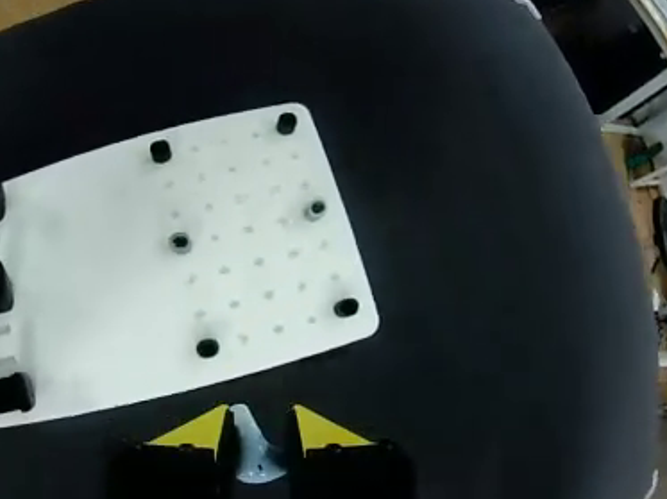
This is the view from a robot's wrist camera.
distance from the surface at (260, 365) to the surface at (354, 296) is roughly 6.8 cm
The z-distance from the camera to the surface at (40, 156) is 19.4 cm.
The surface at (260, 365) has a depth from the camera of 19.9 cm.
The depth at the surface at (354, 296) is 22.2 cm.
In the comparison between the surface at (326, 326) and the surface at (326, 115), the closer to the camera is the surface at (326, 326).
